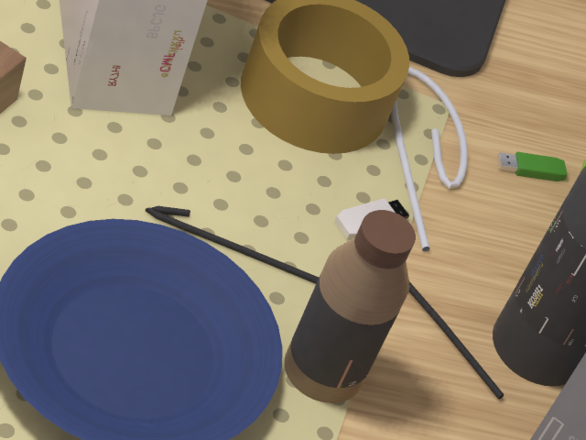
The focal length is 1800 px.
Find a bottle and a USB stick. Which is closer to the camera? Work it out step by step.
Bottle: pixel (352, 310), depth ≈ 96.7 cm
USB stick: pixel (533, 166), depth ≈ 119.4 cm
Depths: 96.7 < 119.4
Answer: bottle
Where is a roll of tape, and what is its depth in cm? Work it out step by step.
Pixel: (311, 101)
Edge pixels: (251, 47), (397, 98)
Apparent size = sqrt((397 - 251)^2 + (98 - 47)^2) = 155 px
Actual size ≈ 9.9 cm
Distance from the camera = focal length * actual size / apparent size = 1800 * 9.9 / 155 = 115.0 cm
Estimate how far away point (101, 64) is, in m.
1.099
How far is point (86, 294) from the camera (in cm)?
102.5
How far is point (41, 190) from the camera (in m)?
1.074
